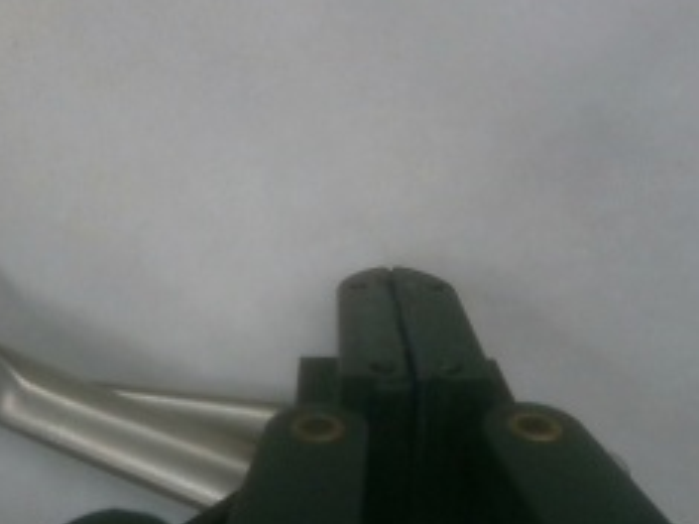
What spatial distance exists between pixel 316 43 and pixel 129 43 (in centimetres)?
3.6

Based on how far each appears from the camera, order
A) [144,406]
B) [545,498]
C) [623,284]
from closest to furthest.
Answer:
[545,498], [144,406], [623,284]

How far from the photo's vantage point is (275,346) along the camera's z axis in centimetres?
11.3

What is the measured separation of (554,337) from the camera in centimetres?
11.2

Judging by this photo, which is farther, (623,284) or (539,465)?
(623,284)

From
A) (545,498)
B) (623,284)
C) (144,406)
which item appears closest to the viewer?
(545,498)

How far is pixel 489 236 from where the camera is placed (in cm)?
11.6

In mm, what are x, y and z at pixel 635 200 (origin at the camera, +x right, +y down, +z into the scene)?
(51, -11, 116)

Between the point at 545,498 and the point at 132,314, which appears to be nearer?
the point at 545,498

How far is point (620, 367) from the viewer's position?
11.1cm

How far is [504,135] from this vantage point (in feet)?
0.391

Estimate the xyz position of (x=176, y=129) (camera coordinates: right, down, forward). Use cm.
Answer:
(-3.2, -2.5, 12.1)

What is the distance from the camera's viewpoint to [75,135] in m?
0.121

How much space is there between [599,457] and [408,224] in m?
0.060

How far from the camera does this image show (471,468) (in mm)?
73

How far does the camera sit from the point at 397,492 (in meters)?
0.076

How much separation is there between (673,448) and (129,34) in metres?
0.124

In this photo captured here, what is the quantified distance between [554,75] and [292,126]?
0.049 metres

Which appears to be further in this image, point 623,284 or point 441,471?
point 623,284

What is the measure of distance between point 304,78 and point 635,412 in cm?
8.3

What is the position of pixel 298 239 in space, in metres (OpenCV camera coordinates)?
(-0.009, -0.004, 0.117)

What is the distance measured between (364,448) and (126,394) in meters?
0.057

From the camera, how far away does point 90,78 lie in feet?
0.405
